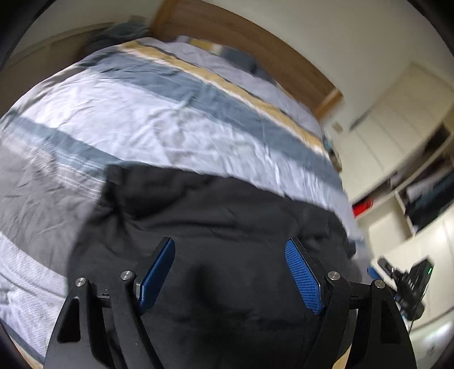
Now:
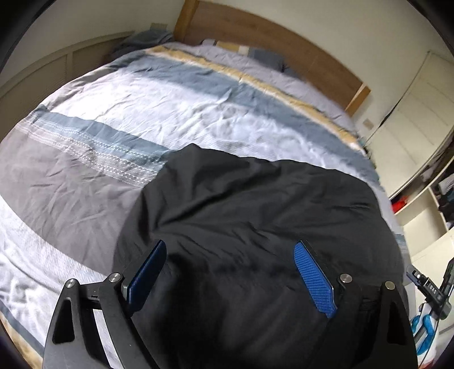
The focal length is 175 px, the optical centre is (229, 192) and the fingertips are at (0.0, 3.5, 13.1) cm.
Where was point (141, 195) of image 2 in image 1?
[93, 206]
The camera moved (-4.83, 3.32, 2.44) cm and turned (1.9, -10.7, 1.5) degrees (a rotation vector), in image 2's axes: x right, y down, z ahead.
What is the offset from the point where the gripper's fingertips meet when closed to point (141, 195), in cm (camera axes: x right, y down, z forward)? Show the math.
Same point in image 1: (93, 206)
Lens distortion: too large to triangulate
Depth ≈ 16.5 cm
Right of the camera ≈ -9.2 cm
Down from the camera ≈ 0.3 cm
From the fingertips = (right, down, depth) − fingertips = (-9.2, 0.3, 16.5) − (0.0, 3.5, 13.1) = (-9.2, -3.2, 3.4) cm
Would closing now pinch that exact spot? no
